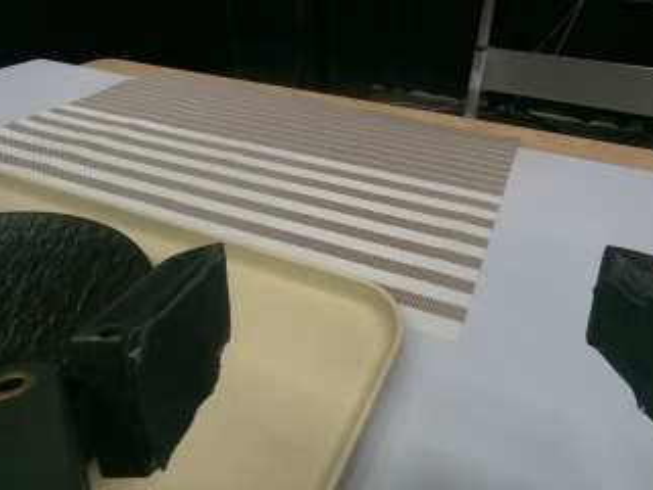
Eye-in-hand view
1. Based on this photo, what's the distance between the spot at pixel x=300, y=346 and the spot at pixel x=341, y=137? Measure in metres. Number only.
0.243
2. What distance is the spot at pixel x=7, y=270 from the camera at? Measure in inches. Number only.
9.8
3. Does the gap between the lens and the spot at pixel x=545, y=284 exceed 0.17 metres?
yes
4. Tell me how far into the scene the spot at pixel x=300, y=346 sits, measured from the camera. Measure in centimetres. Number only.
21.6
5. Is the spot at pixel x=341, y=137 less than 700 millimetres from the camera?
yes
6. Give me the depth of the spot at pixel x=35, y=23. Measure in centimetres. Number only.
105.9
